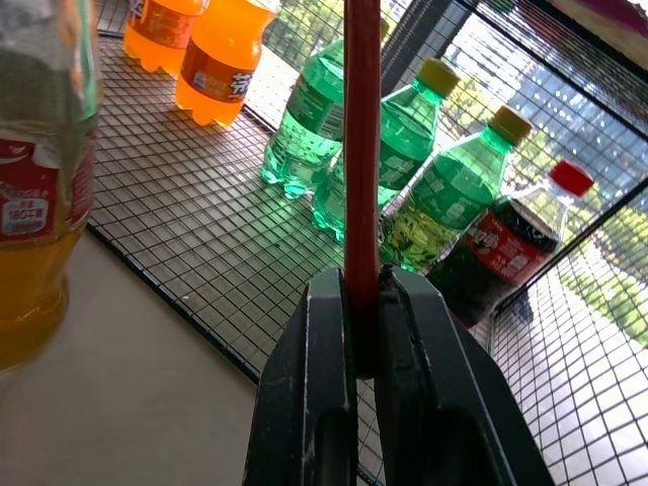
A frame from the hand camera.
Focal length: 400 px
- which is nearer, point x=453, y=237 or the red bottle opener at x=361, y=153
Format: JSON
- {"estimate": "red bottle opener at x=361, y=153"}
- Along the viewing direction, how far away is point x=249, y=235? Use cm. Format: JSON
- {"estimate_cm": 29.6}
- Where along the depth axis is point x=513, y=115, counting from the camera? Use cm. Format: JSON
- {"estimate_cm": 29.0}
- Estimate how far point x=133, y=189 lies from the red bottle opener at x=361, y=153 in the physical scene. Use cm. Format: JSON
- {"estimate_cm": 22.1}
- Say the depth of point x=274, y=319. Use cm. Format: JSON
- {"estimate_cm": 24.1}
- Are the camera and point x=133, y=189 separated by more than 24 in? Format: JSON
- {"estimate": false}
